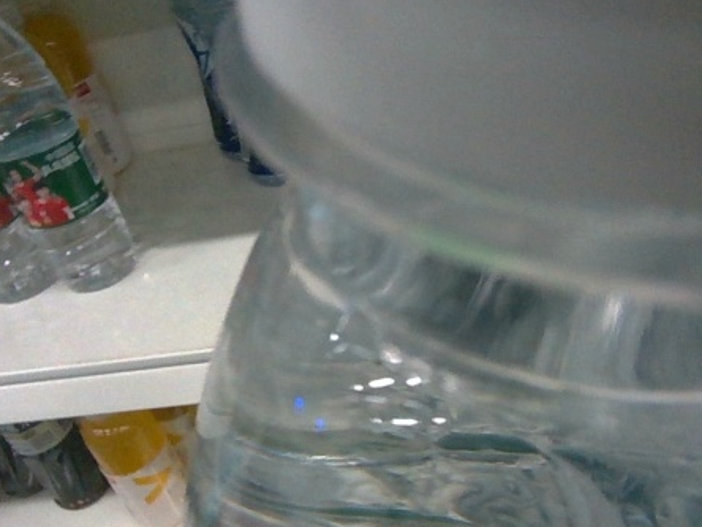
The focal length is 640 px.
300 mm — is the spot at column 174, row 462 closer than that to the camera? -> no
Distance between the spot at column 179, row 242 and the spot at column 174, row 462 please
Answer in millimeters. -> 238 mm
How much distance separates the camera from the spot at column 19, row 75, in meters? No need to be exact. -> 0.42 m
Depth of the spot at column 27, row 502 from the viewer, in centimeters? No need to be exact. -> 73 cm
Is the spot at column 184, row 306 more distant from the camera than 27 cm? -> yes
